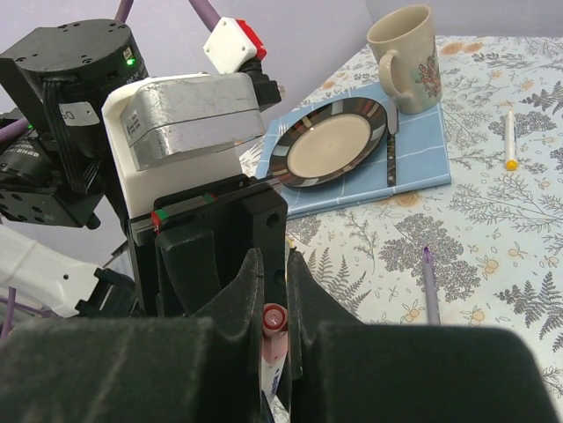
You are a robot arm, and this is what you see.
lens-to-point at [539, 174] distance (cm) ... 39
the point at [489, 248] distance from viewpoint (cm) ... 37
the point at [459, 14] depth estimate (cm) ... 63
the point at [246, 166] rearward offset from the point at [511, 233] (cm) ... 35
viewer distance to the point at [508, 121] (cm) ... 45
the point at [382, 212] distance from viewpoint (cm) ... 47
